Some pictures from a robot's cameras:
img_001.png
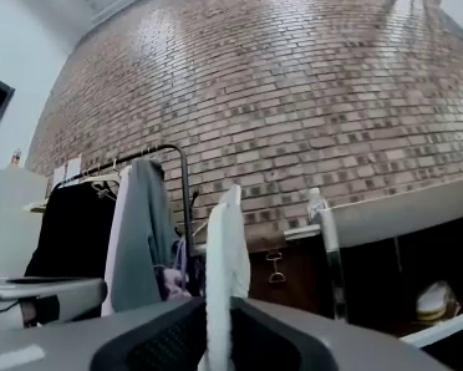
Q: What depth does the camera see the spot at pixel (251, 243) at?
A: Roughly 0.364 m.
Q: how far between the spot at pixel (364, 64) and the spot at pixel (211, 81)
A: Somewhere around 1.006 m.
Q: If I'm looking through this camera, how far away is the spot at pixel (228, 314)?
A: Somewhere near 0.090 m.
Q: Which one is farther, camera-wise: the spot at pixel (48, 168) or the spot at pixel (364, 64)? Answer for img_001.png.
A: It's the spot at pixel (48, 168).
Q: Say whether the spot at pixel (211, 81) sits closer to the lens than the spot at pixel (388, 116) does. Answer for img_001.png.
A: No.
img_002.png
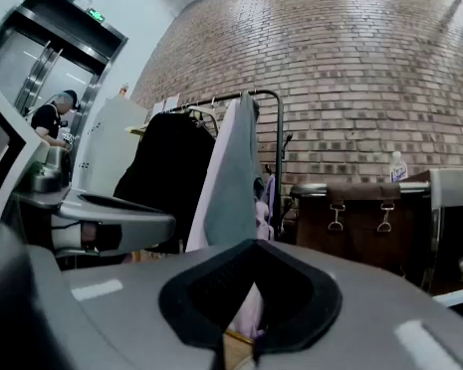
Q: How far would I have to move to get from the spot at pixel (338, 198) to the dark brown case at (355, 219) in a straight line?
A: Just about 0.063 m.
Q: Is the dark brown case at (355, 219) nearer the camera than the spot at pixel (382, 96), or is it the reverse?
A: The nearer one is the dark brown case at (355, 219).
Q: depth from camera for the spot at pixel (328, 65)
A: 0.642 m from the camera.
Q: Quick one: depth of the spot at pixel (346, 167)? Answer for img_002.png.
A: 0.590 m or so.
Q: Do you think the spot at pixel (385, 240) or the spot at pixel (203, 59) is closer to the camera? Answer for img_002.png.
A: The spot at pixel (385, 240), by the look of it.
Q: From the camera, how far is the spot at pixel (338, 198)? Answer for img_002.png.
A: About 0.257 m.
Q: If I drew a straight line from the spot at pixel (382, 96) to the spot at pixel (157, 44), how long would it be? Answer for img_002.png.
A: roughly 3.621 m
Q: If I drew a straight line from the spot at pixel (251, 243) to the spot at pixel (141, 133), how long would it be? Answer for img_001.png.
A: Approximately 1.129 m.
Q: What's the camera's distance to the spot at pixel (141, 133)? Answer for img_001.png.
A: It's 1.168 m away.
